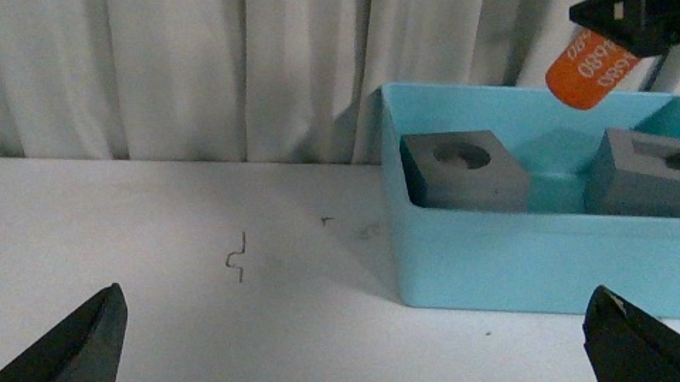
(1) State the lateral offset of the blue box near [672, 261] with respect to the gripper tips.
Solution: 0.273 metres right.
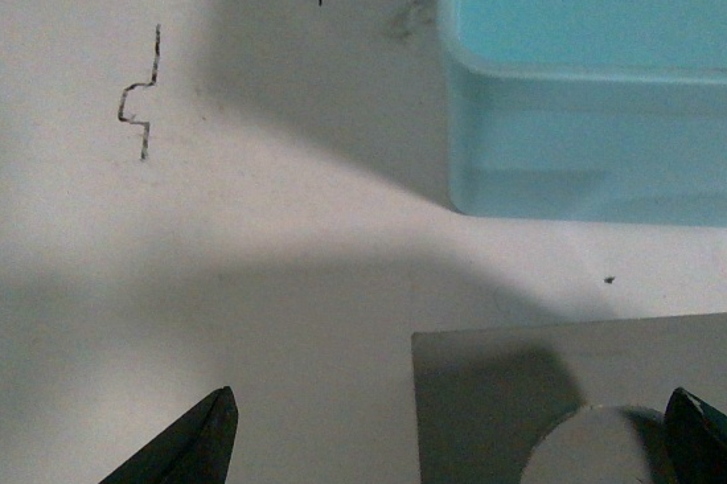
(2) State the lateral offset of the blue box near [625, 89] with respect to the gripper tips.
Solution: 0.043 metres right.
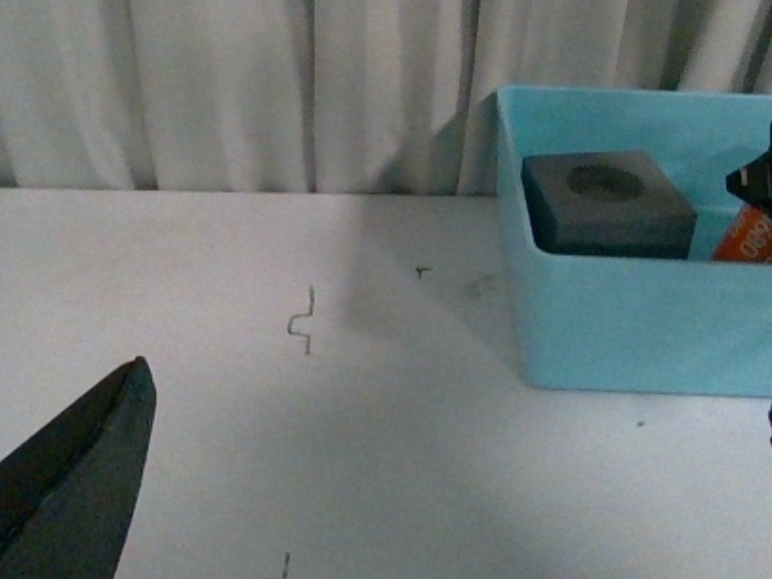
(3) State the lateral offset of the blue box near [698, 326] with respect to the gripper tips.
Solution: 0.169 metres right.
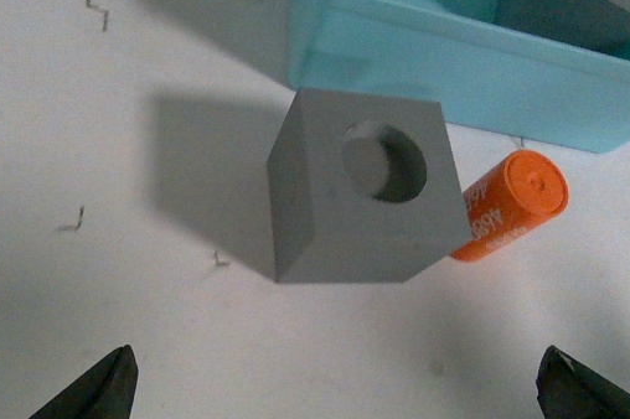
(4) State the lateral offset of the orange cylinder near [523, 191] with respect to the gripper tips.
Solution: 0.133 metres right.
